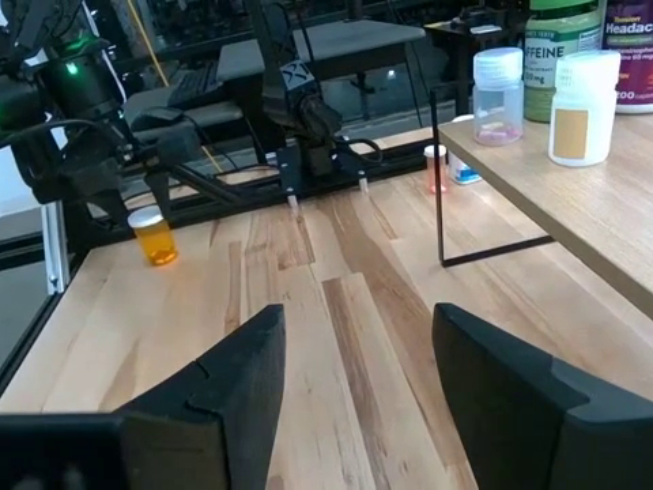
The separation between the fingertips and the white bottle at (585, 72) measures 0.22 m.
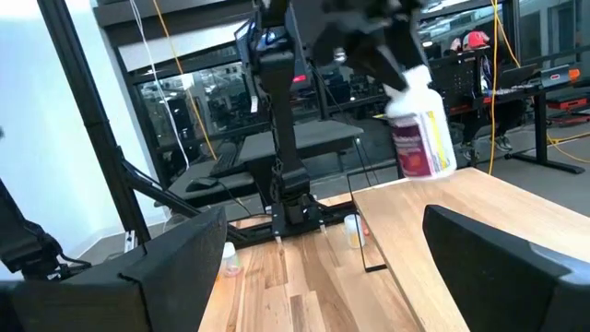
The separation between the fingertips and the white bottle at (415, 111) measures 0.29 m.
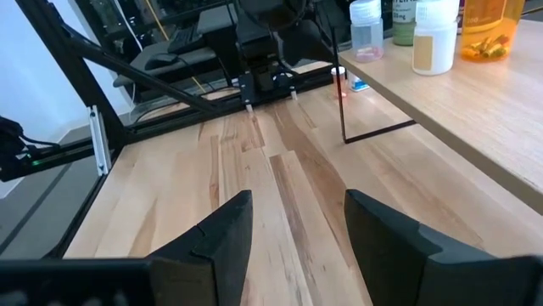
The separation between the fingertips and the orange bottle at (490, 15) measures 0.25 m.
